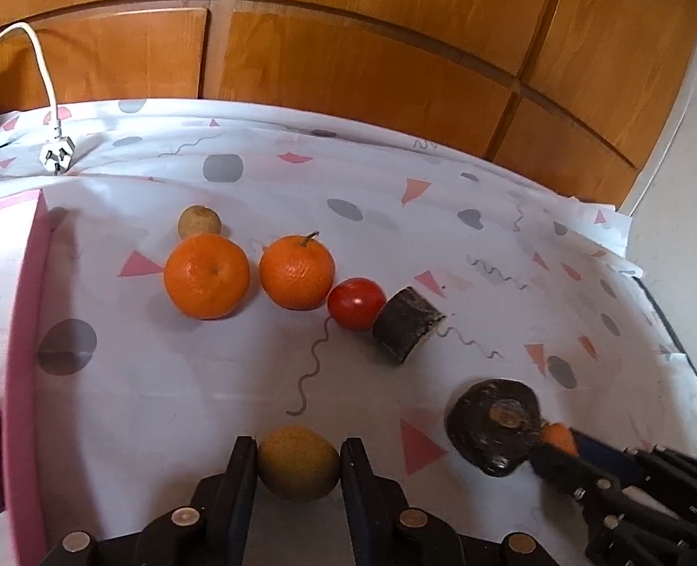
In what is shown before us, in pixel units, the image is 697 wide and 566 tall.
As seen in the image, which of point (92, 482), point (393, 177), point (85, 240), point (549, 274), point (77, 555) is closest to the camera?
point (77, 555)

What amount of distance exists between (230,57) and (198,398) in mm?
374

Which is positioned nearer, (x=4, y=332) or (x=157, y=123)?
(x=4, y=332)

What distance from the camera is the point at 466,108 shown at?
0.436 metres

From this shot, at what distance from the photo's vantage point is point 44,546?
6.1 centimetres

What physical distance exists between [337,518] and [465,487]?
0.064 metres

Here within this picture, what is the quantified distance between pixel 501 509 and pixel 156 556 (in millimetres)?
149

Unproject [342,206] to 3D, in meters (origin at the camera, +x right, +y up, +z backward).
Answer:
(-0.003, 0.060, -0.285)

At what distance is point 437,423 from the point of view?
0.534 ft

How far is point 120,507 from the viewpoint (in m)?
0.087

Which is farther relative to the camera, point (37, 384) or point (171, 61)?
point (171, 61)

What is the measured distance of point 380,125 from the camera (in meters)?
0.435

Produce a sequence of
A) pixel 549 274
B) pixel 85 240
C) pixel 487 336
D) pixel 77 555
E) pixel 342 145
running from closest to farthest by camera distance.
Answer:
pixel 77 555
pixel 85 240
pixel 487 336
pixel 549 274
pixel 342 145

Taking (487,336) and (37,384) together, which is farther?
(487,336)

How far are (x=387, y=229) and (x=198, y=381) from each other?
19.4 centimetres

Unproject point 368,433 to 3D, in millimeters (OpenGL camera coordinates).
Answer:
(10, -64, -146)

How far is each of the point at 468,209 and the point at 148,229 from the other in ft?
0.935

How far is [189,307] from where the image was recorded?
0.152 meters

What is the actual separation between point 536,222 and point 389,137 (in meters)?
0.198

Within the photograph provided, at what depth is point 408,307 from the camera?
0.176 meters

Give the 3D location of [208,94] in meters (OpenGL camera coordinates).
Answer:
(-0.150, 0.229, -0.364)

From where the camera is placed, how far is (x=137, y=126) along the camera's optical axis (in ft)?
1.037

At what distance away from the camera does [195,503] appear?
73 millimetres
